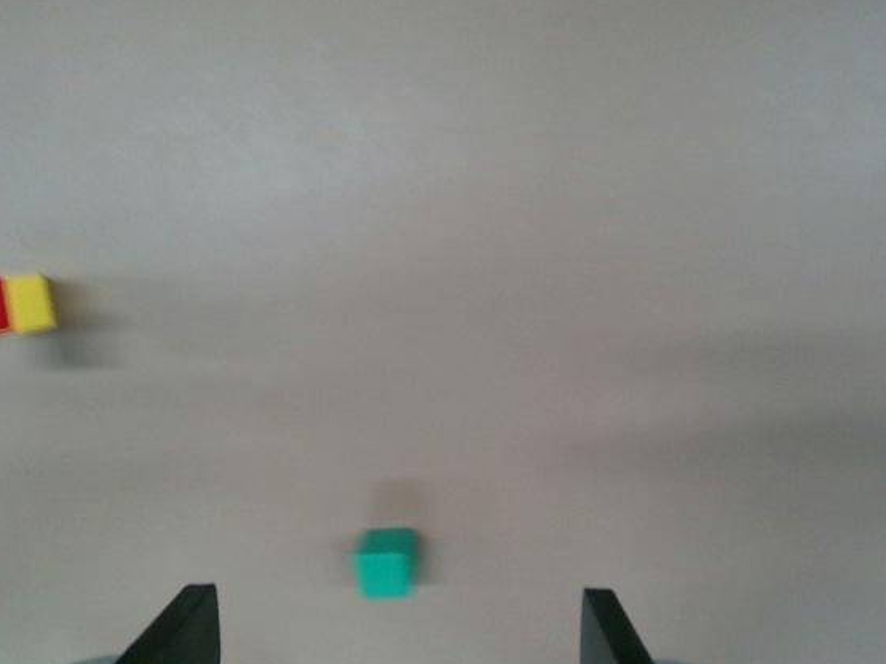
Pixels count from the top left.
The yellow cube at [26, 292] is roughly 1.6 in across.
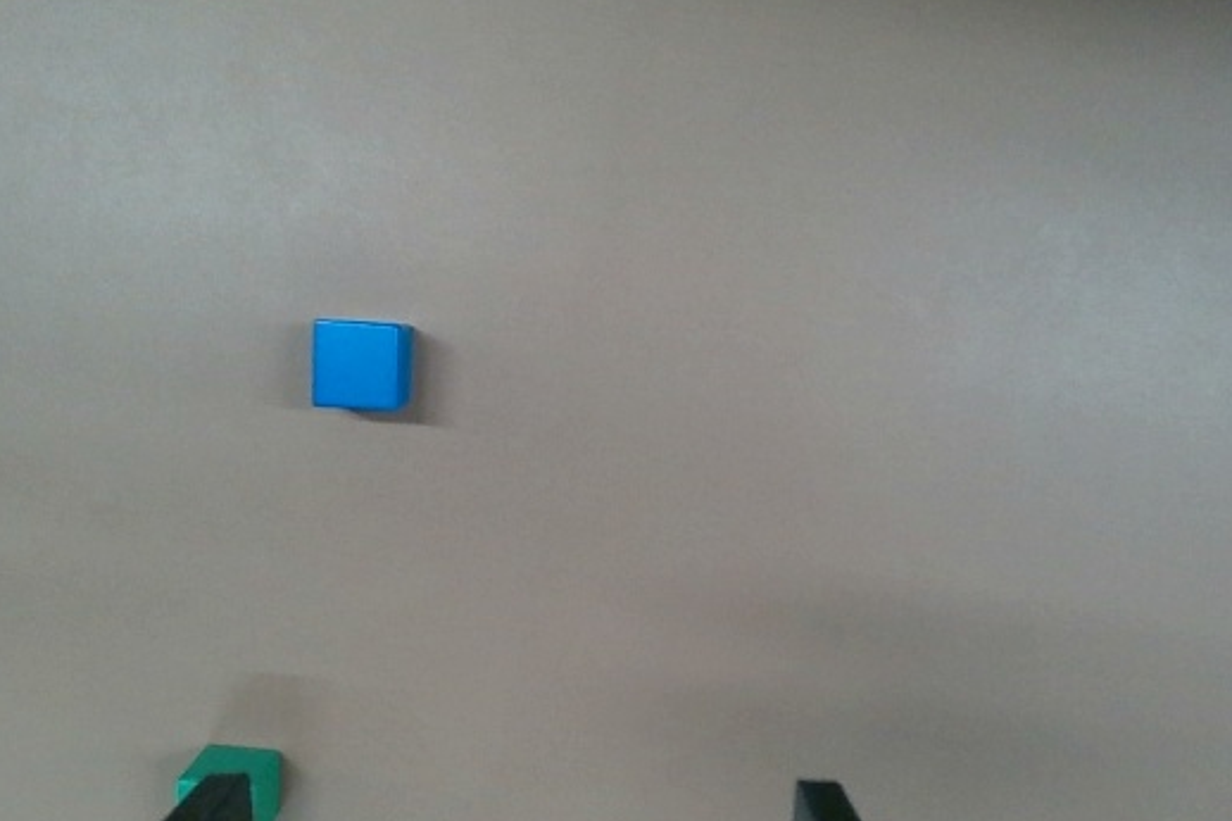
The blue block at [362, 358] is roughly 2.2 in across.
